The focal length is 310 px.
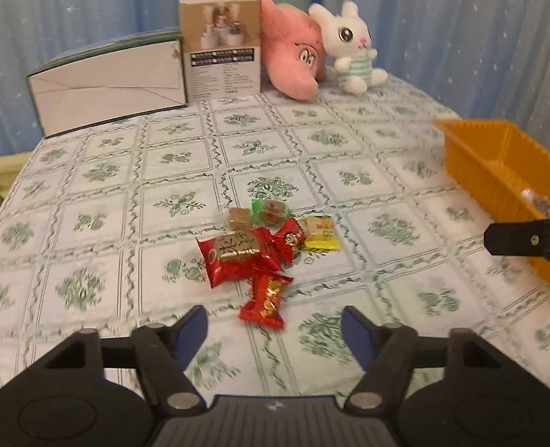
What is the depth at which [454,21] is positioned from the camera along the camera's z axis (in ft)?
2.180

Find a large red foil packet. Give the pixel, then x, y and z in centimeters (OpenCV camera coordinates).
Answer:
[231,257], at (-3.3, 2.6, 23.6)

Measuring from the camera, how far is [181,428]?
0.049m

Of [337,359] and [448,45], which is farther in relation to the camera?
[448,45]

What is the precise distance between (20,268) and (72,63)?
34.0 centimetres

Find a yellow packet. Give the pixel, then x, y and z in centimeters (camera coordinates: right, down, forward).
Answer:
(321, 233), at (4.2, 0.9, 27.9)

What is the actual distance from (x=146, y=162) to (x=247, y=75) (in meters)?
0.262

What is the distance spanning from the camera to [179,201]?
32.2cm

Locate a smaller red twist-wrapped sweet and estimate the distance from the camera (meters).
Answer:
(265, 301), 0.222 meters

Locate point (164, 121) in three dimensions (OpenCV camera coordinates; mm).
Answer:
(-175, -162, 457)

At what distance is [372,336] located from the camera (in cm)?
9.8

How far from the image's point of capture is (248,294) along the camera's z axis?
0.244 m

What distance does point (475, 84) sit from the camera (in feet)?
2.554

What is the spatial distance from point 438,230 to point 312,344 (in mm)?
190

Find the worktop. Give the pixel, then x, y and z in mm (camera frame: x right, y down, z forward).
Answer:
(183, 155), at (-116, -88, 381)

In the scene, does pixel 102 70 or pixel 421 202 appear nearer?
pixel 421 202

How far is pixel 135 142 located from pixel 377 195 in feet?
1.099

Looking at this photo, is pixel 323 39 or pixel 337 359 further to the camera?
pixel 323 39

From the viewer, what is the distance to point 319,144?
0.406 metres

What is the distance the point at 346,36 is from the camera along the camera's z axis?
1.590 ft

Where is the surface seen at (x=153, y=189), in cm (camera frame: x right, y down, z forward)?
(-13.6, -3.9, 33.3)
